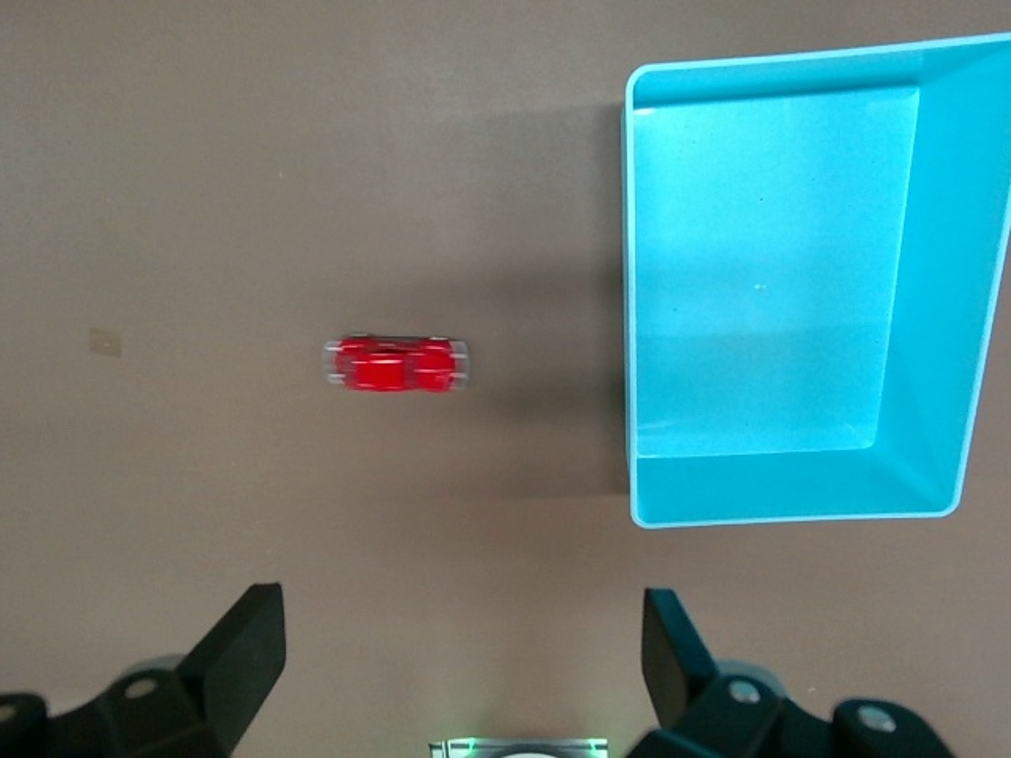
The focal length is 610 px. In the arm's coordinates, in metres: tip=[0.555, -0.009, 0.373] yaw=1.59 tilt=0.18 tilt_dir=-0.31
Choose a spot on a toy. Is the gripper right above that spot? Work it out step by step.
Toy: pixel (359, 362)
Going straight down, the gripper lands at: (517, 327)
Error right in the picture ≈ -0.128 m
Error up in the picture ≈ -0.022 m
Picture right, in the arm's axes = (cos(yaw), sin(yaw)) = (cos(1.59), sin(1.59)) = (-0.019, 1.000)
Picture up, in the arm's axes = (-sin(yaw), cos(yaw)) = (-1.000, -0.019)
Move = error right * picture right + error up * picture up = -0.128 * (-0.019, 1.000) + (-0.022) * (-1.000, -0.019) = (0.024, -0.128) m
Target = tip + move = (0.555, -0.009) + (0.024, -0.128) = (0.579, -0.137) m
Distance to move = sqrt(0.024^2 + (-0.128)^2) = 0.130 m
Lined up (within 0.02 m)? 0.130 >= 0.02, so no
